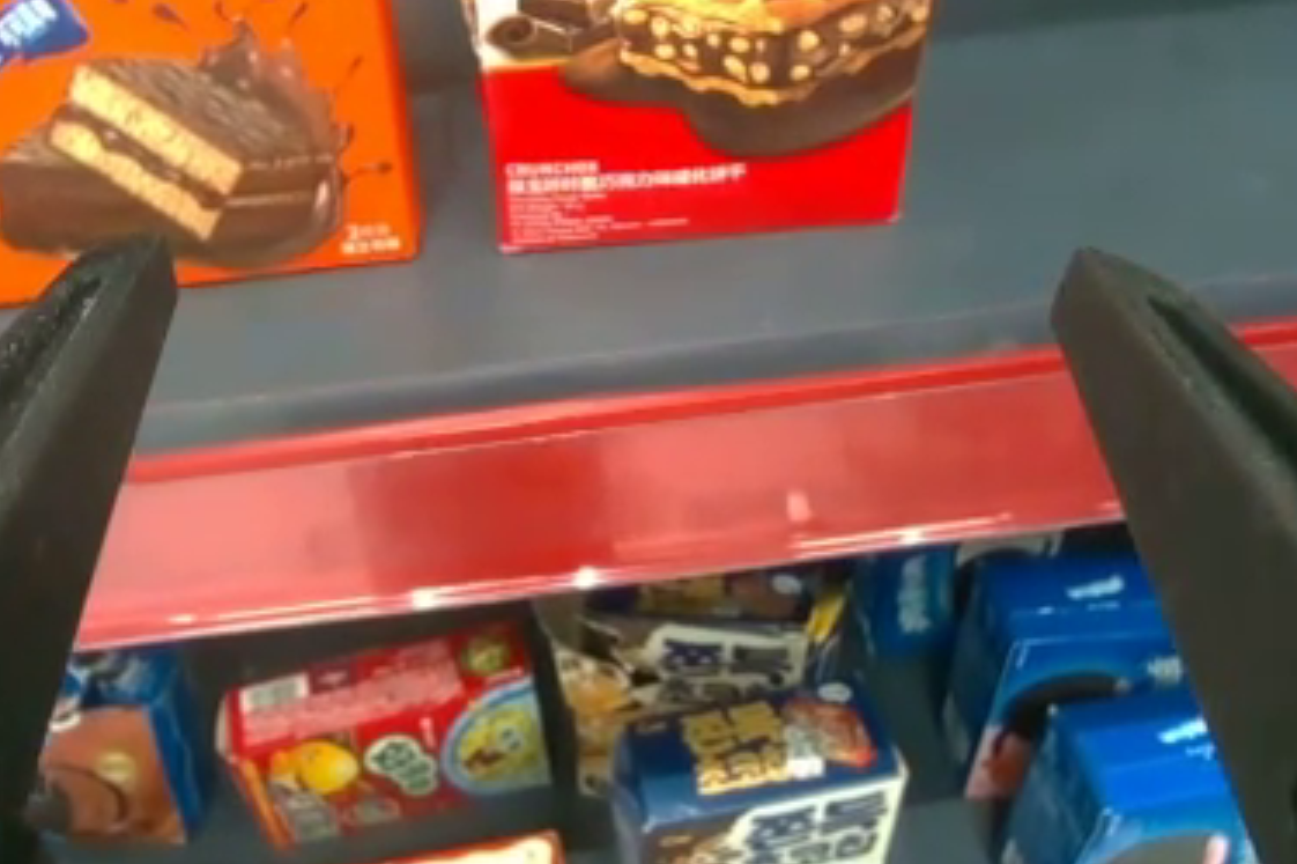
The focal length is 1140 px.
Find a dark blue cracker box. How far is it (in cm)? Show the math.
Pixel: (757, 778)
Endpoints: (615, 806), (896, 806)
Apparent size = 896 − 615 = 281 px
True size ≈ 11.4 cm
Distance = focal length × true size ÷ apparent size = 1140 × 11.4 ÷ 281 = 46.2 cm
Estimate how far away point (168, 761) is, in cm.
57.7
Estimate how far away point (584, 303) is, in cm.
26.6
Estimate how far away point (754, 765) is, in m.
0.450
